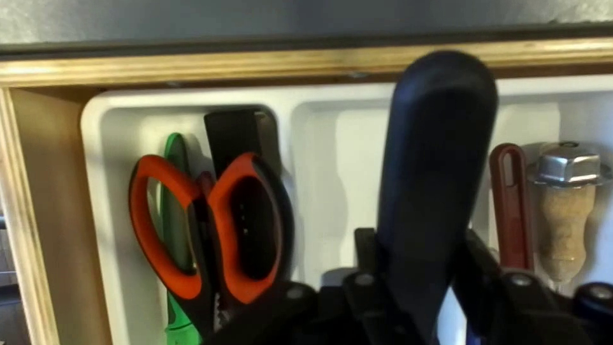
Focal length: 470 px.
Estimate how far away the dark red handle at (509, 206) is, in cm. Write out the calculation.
Actual size ≈ 1.8 cm
Opposite edges: (493, 208), (526, 205)
Apparent size = √((526 − 493)² + (208 − 205)²) = 33 px
Distance = focal length × actual size ÷ apparent size = 470 × 1.8 ÷ 33 = 25.6 cm
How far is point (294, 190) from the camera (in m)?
0.24
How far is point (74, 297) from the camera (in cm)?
22.2
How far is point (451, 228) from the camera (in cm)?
14.2
